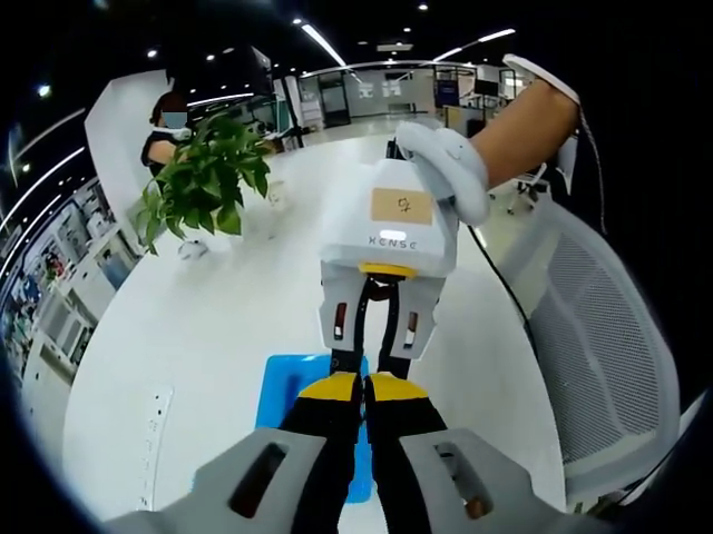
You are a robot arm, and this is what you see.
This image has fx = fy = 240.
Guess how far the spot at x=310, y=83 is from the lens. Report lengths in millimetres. Around 4532 millimetres.
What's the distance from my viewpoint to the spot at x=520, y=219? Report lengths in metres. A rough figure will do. Around 1.71 metres.
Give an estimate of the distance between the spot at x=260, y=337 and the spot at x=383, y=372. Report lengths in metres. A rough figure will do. Around 0.26 metres.
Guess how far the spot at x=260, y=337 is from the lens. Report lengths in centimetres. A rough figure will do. Around 34 centimetres.
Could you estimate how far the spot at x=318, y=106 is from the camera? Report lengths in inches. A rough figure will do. Around 196 inches.
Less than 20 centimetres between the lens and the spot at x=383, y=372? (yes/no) Yes.
